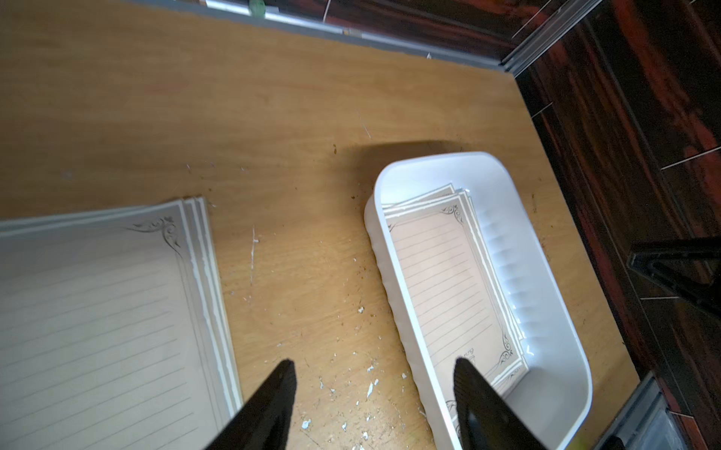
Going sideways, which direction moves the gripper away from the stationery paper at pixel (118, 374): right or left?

Right.

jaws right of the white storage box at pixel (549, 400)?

No.

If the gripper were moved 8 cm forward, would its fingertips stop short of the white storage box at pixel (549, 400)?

Yes.

